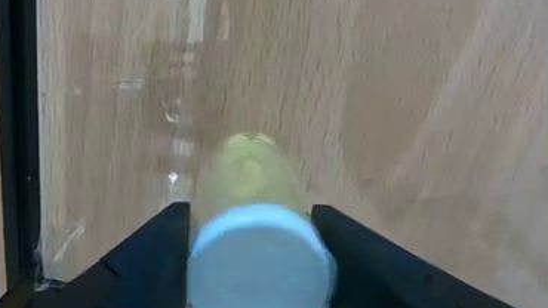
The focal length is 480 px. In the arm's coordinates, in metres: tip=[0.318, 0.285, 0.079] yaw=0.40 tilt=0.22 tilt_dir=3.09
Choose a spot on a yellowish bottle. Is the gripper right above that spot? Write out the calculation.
Yellowish bottle: pixel (261, 273)
Going straight down, the gripper lands at: (253, 226)
Offset right in the image ~ 0.004 m
Offset up in the image ~ 0.002 m
Image right, in the arm's axes = (cos(yaw), sin(yaw)) = (cos(0.40), sin(0.40)) = (0.921, 0.389)
Image up, in the arm's axes = (-sin(yaw), cos(yaw)) = (-0.389, 0.921)
Move = offset right * image right + offset up * image up = 0.004 * (0.921, 0.389) + 0.002 * (-0.389, 0.921) = (0.003, 0.003) m
Target = tip + move = (0.318, 0.285) + (0.003, 0.003) = (0.321, 0.288) m
Length of the move = sqrt(0.003**2 + 0.003**2) = 0.004 m
Lined up (within 0.02 m)? 0.004 < 0.02, so yes
